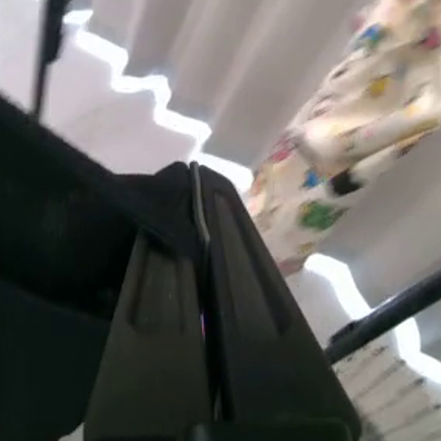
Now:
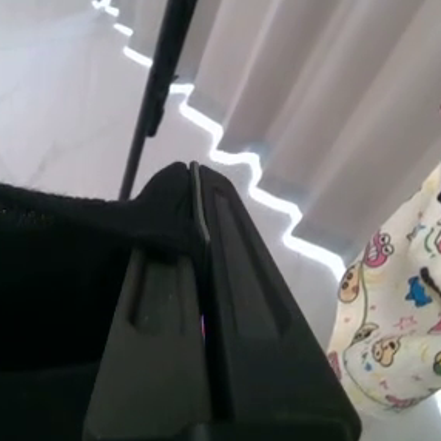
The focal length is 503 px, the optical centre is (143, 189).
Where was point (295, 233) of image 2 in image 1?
[203, 150]
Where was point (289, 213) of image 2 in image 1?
[197, 135]
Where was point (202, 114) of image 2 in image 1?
[103, 39]
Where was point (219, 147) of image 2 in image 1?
[125, 72]
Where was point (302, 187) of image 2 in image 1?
[207, 105]
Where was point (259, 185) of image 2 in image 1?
[168, 107]
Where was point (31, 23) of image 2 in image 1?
out of view
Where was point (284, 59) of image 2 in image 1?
out of view
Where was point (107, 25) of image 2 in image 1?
out of view
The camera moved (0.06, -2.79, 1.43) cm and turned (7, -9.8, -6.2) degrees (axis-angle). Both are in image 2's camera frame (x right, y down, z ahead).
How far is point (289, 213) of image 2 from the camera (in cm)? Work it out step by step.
In image 1: (197, 135)
Lens distortion: small
With the camera's turn undone = (197, 135) rotated by (-7, 9.8, 6.2) degrees = (288, 207)
Parallax in y = 207 - 213 = -6 px, too small to triangulate
Estimated depth ≈ 145.2 cm
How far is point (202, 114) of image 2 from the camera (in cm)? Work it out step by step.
In image 1: (103, 39)
Lens distortion: small
With the camera's turn undone = (103, 39) rotated by (-7, 9.8, 6.2) degrees = (202, 105)
Parallax in y = 105 - 114 = -9 px, too small to triangulate
Estimated depth ≈ 166.0 cm
